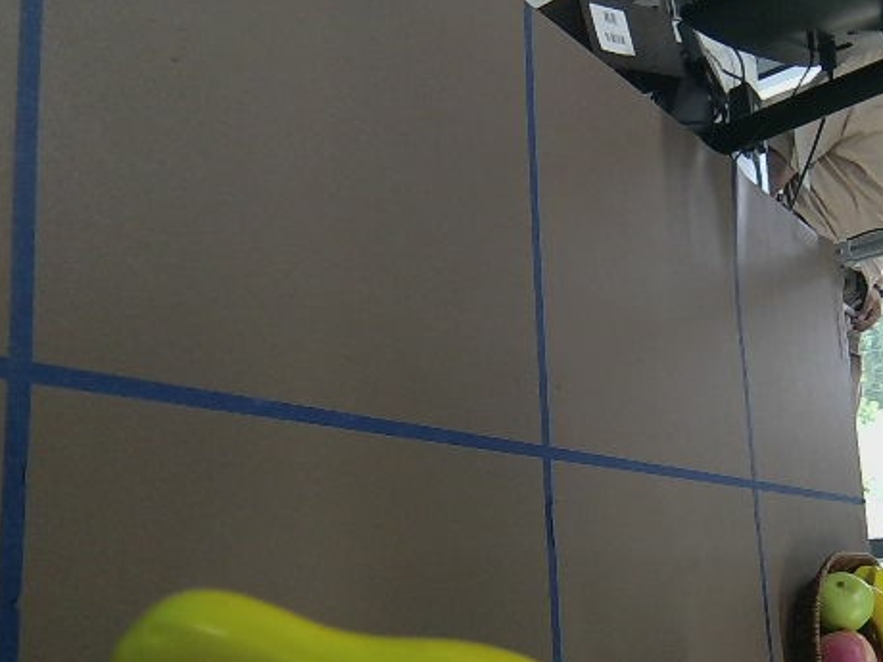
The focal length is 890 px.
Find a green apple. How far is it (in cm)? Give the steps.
Pixel: (849, 597)
Endpoints: (847, 572), (847, 628)
Apparent span = 628 − 572 = 56 px
Physical span ≈ 6.7 cm
Distance from the camera = focal length × physical span / apparent span = 890 × 6.7 / 56 = 106.5 cm
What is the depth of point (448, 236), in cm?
64.4
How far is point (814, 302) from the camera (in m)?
1.275
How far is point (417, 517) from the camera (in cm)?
58.1
